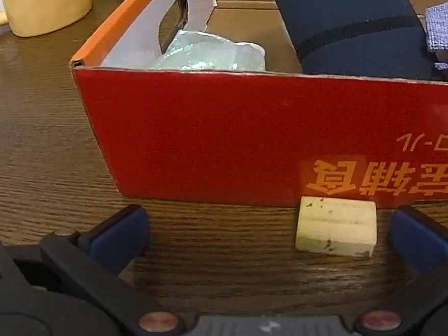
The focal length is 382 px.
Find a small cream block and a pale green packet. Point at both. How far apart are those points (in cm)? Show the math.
Small cream block: at (336, 226), depth ≈ 14.1 cm
Pale green packet: at (208, 55), depth ≈ 15.5 cm
Offset across the image ≈ 8.5 cm
Depth offset = 15.5 − 14.1 = 1.4 cm
Distance = √(offset across the image² + depth offset²) = √(8.5² + 1.4²) = 8.6 cm
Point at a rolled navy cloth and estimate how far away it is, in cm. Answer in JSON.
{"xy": [340, 7], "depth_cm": 17.0}
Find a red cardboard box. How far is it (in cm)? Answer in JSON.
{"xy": [253, 134], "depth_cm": 13.1}
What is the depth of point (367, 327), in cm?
5.8
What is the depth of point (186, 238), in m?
0.15
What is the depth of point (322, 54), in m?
0.17
